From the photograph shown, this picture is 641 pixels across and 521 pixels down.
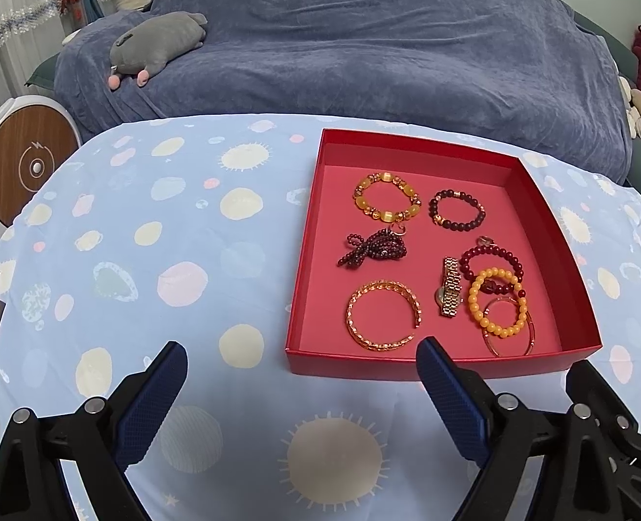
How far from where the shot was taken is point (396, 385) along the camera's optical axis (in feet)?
0.631

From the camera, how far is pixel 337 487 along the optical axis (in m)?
0.149

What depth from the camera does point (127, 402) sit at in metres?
0.060

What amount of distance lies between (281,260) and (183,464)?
0.181m

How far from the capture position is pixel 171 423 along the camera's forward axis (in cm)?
16.8

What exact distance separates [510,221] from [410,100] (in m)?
0.592

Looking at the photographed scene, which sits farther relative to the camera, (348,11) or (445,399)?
(348,11)

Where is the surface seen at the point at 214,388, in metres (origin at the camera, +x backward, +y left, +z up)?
(-0.188, 0.073, -0.090)

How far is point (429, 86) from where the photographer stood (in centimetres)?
70.6

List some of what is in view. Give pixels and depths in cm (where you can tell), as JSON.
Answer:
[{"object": "grey plush toy", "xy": [157, 43], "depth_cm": 73.1}, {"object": "blue sofa cover", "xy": [372, 41], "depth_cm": 86.4}, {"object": "gold watch", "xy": [450, 285], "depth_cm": 23.1}, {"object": "bunched dark red bead strand", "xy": [375, 251]}, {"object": "gold open bangle", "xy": [384, 314]}, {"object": "dark bead bracelet", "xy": [458, 209]}]

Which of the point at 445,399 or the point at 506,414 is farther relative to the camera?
the point at 445,399

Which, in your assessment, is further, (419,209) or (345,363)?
(419,209)

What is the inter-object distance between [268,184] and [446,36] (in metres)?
1.052

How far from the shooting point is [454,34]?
81.0cm

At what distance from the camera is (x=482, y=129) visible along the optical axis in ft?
2.425

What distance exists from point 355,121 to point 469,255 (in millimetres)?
274

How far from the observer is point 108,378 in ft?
0.597

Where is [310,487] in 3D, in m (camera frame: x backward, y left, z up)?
(-0.149, 0.003, -0.143)
